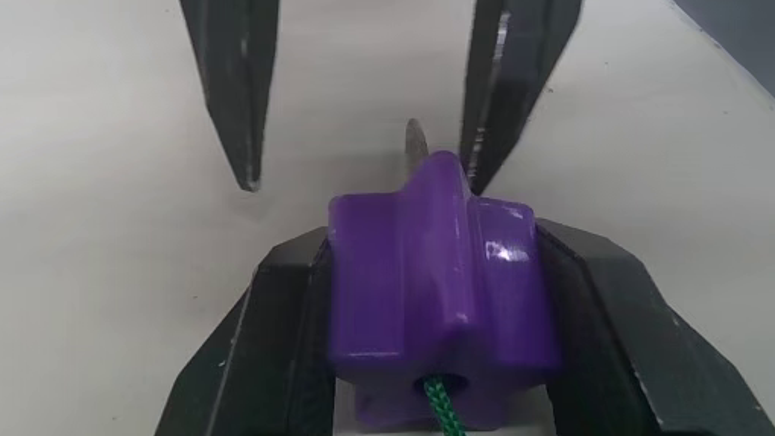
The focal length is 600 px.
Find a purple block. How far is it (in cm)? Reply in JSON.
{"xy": [441, 298], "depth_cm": 7.2}
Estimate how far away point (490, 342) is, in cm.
7.5
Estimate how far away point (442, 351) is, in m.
0.07
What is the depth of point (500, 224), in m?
0.09
